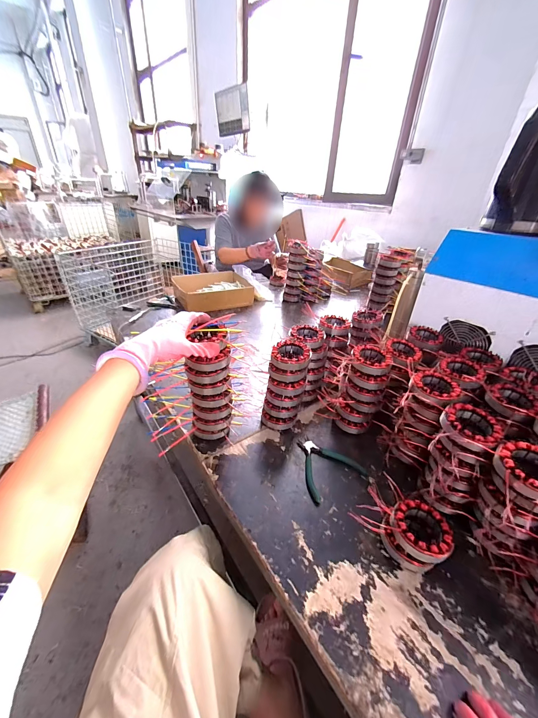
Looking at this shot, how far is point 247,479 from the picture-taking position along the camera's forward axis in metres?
0.561

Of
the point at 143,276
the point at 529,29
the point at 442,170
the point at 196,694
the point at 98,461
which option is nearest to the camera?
the point at 98,461

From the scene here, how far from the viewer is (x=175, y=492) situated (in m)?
1.131

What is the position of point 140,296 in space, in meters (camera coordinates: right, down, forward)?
(-1.090, -0.526, 2.407)

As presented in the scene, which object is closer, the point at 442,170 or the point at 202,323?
the point at 202,323

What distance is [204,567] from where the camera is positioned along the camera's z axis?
18.00 inches

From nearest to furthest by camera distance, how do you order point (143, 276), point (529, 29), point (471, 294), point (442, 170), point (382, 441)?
1. point (382, 441)
2. point (471, 294)
3. point (529, 29)
4. point (442, 170)
5. point (143, 276)

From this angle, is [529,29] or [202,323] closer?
[202,323]

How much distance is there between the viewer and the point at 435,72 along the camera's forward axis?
157.7 centimetres

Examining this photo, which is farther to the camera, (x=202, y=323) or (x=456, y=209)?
(x=456, y=209)

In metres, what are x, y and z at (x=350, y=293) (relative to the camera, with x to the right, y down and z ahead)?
(0.451, -0.363, 1.571)

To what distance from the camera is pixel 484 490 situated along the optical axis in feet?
1.496

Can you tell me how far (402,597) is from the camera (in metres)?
0.412

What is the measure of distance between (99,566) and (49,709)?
28.7 cm

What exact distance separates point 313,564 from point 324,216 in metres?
2.621

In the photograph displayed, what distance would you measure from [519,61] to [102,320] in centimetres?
280.7

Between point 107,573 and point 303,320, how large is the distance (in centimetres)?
113.8

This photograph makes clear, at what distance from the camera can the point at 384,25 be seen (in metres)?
1.639

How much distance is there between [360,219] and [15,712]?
2.812 metres

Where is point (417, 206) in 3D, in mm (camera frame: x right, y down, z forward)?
(1039, -1069, 1987)

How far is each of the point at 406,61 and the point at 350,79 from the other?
0.438 metres

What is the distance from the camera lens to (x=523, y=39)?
1.309 meters

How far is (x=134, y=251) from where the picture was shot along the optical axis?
2.276 meters
